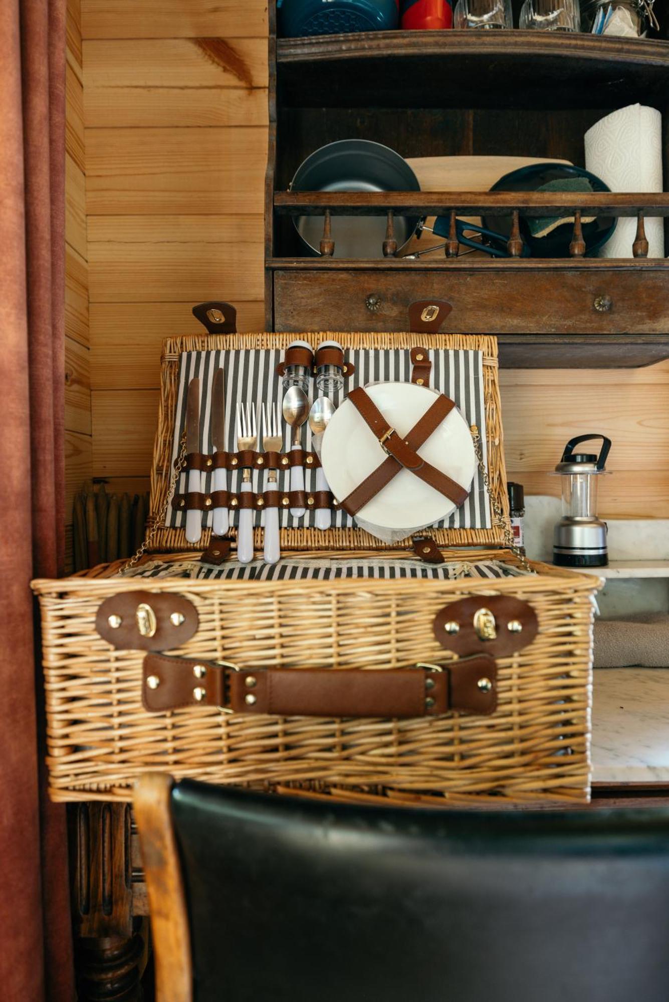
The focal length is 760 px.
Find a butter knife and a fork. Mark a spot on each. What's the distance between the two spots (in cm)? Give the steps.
Butter knife: pixel (219, 447), depth ≈ 91.1 cm
Fork: pixel (246, 486), depth ≈ 90.2 cm
Difference in the image plane ≈ 5.8 cm
Depth difference = 91.1 - 90.2 = 0.9 cm
Total distance = √(difference in the image plane² + depth difference²) = √(5.8² + 0.9²) = 5.9 cm
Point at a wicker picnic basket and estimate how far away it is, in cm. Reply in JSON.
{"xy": [325, 642], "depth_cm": 64.1}
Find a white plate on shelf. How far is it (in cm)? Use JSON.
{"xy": [369, 455], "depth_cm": 89.4}
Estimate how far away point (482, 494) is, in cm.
91.8
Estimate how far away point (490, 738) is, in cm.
64.6
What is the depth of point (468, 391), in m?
0.939
